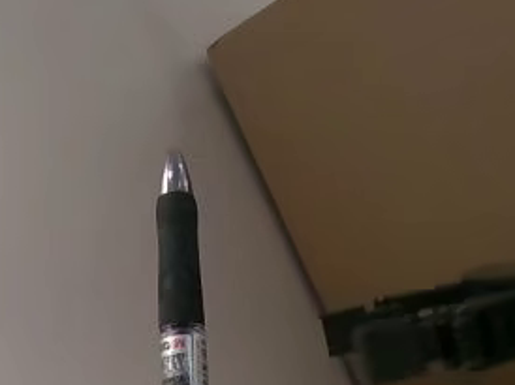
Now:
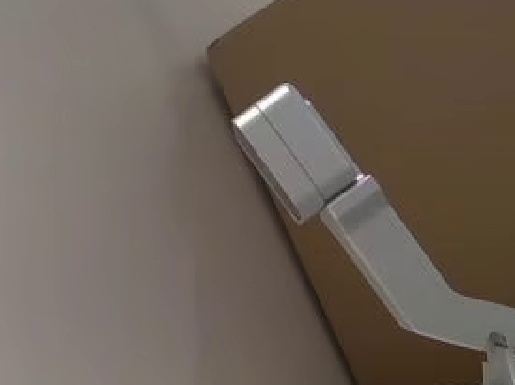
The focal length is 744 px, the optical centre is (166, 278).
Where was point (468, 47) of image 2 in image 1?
[470, 47]
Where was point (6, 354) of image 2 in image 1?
[7, 354]
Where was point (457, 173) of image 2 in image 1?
[459, 173]
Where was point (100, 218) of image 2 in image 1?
[101, 219]
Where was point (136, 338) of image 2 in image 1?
[137, 339]
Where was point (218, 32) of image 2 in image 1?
[220, 32]
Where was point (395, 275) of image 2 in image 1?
moved
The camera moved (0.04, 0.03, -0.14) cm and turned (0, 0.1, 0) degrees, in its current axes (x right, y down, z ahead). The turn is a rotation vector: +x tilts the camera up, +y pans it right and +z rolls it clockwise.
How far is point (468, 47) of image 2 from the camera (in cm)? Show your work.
In image 1: (470, 47)
Lens distortion: small
With the camera's turn undone = (470, 47) rotated by (0, -0.1, 0) degrees = (468, 47)
Parallax in x = 468 − 468 = 0 px, too small to triangulate
Depth ≈ 76.3 cm
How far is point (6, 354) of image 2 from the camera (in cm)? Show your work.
In image 1: (7, 354)
Lens distortion: small
With the camera's turn undone = (7, 354) rotated by (0, -0.1, 0) degrees = (6, 354)
Parallax in x = 6 − 6 = 0 px, too small to triangulate
Depth ≈ 62.5 cm
